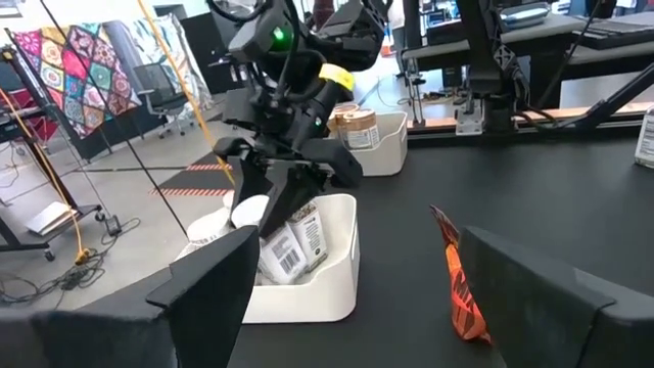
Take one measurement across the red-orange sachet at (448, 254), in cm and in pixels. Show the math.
Real size ≈ 12.1 cm
Opposite edges: (435, 207), (473, 338)
Size in the image = √((473 - 435)² + (338 - 207)²) = 136 px
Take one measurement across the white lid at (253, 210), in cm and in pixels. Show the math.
Real size ≈ 3.5 cm
Opposite edges: (232, 214), (265, 209)
Size in the image = √((265 - 232)² + (214 - 209)²) = 33 px
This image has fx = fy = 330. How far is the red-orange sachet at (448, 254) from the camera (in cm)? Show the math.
Depth = focal length · real size / size in the image = 330 · 12.1 / 136 = 29.4 cm
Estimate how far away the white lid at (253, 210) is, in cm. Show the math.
Depth = focal length · real size / size in the image = 330 · 3.5 / 33 = 35.0 cm
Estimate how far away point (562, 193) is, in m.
0.463
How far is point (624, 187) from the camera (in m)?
0.445
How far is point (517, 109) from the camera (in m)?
0.650
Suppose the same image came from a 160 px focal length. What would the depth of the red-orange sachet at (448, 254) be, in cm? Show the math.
Depth = focal length · real size / size in the image = 160 · 12.1 / 136 = 14.2 cm
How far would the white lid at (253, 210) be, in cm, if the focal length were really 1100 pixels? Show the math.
Depth = focal length · real size / size in the image = 1100 · 3.5 / 33 = 116.7 cm
